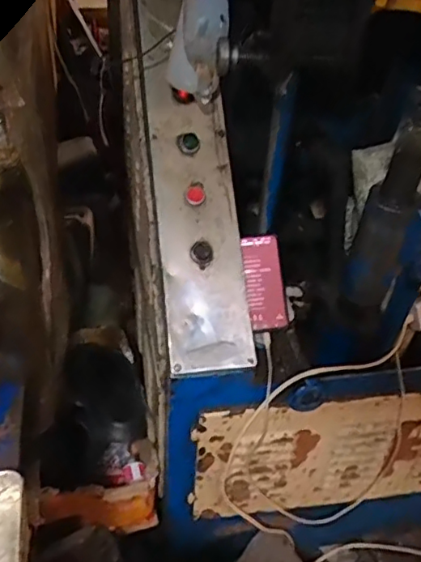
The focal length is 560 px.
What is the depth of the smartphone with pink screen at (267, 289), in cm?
90.8
